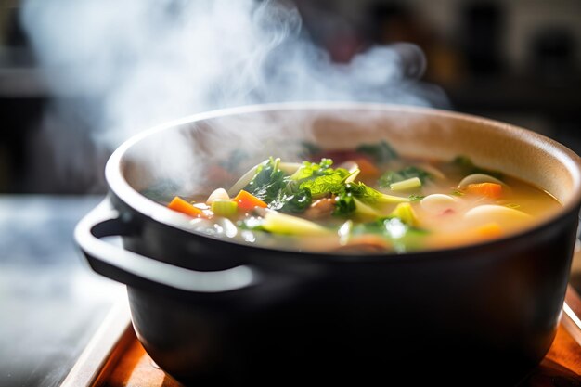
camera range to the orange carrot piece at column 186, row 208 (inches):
21
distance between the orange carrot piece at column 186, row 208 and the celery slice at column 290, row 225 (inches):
3
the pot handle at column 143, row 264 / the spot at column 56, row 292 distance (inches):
8
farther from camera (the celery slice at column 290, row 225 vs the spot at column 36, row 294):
spot at column 36, row 294
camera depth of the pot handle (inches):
18
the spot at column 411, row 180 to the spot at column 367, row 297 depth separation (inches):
8
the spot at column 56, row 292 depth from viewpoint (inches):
25
